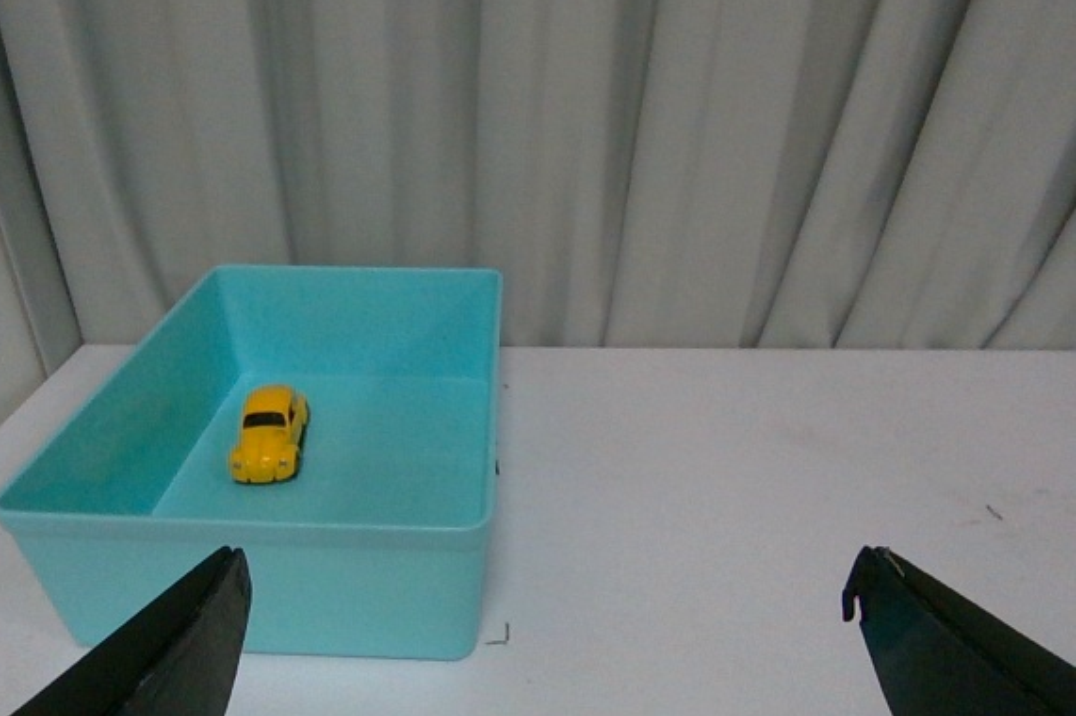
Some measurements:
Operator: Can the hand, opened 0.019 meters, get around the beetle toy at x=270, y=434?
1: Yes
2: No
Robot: 2: No
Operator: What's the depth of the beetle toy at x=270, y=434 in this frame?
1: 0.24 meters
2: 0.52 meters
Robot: 2: 0.52 meters
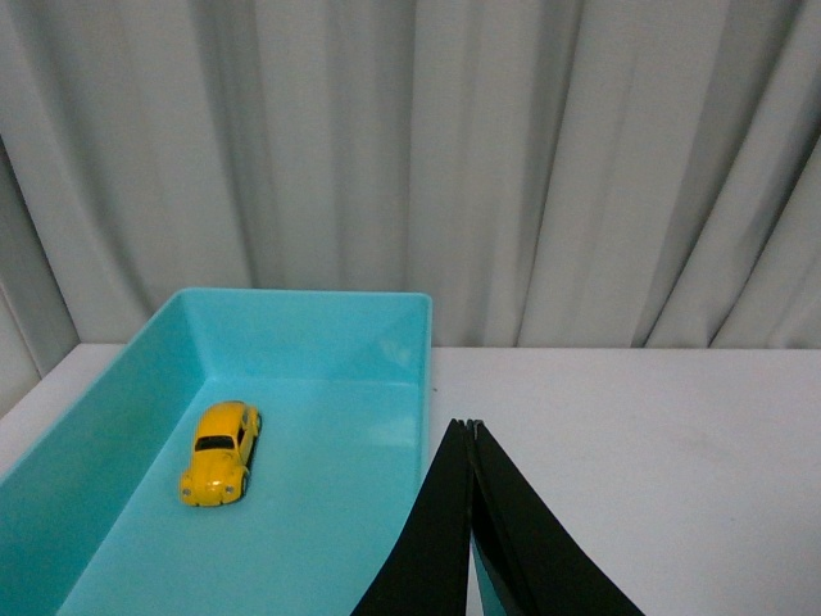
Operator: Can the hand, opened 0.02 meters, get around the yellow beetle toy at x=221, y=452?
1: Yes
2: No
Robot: 2: No
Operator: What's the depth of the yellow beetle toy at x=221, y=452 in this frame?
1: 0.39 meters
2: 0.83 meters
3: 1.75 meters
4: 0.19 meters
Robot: 1: 0.39 meters
